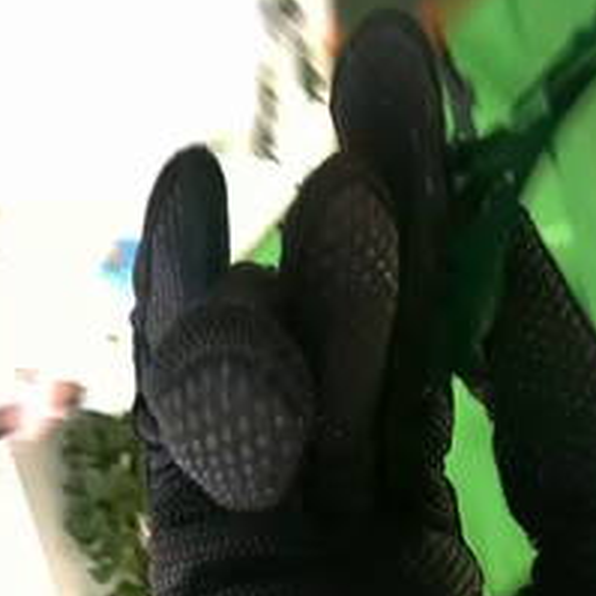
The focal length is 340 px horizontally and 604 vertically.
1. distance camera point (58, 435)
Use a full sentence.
Looking through the camera, point (58, 435) is about 2.66 metres away.
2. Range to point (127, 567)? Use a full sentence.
Measured from the camera, point (127, 567) is 2.55 metres away.
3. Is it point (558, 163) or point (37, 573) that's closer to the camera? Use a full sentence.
In the comparison between point (558, 163) and point (37, 573), the closer to the camera is point (558, 163).
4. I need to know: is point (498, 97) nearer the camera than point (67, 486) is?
yes
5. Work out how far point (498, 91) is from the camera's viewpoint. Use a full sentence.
The z-distance from the camera to point (498, 91) is 1.28 metres.
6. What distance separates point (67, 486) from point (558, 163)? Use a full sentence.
The 3D distance between point (67, 486) and point (558, 163) comes to 3.24 metres.
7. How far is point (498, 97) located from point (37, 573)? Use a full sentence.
The segment joining point (498, 97) and point (37, 573) has a length of 3.14 metres.
